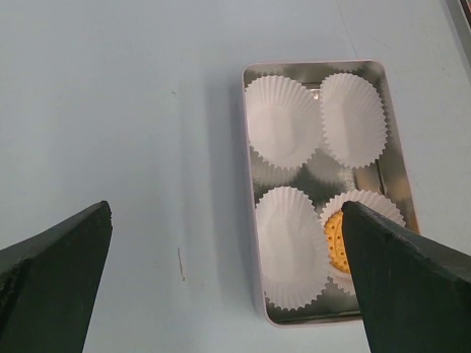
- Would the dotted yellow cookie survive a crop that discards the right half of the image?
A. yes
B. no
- B
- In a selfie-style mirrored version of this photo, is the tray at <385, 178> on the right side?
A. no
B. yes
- A
